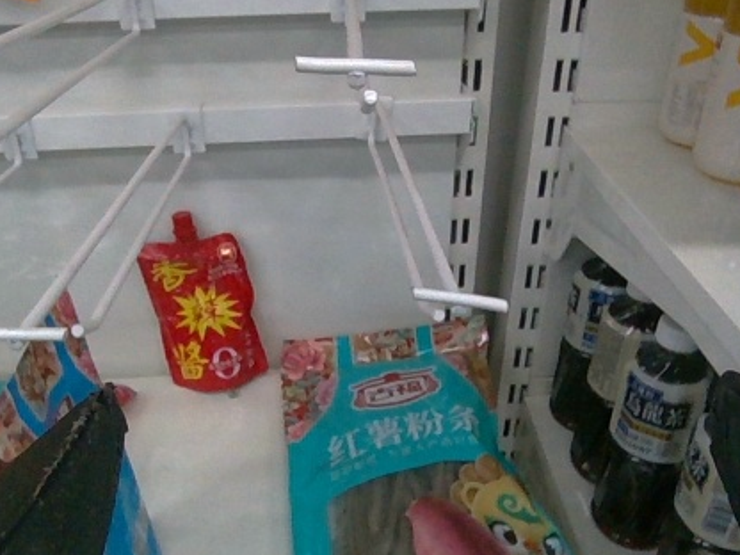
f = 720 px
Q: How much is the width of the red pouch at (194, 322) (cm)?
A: About 9 cm
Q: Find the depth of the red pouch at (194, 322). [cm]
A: About 66 cm
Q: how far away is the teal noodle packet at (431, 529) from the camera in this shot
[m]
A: About 0.48 m
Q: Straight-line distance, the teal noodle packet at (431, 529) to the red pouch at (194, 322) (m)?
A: About 0.29 m
